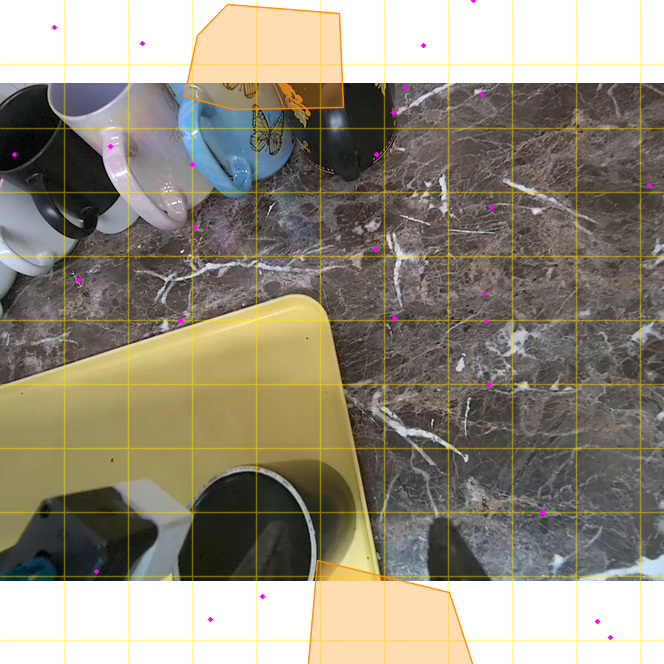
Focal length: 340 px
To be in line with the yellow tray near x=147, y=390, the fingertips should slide 19.4 cm left.
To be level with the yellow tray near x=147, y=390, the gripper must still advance 20.5 cm.
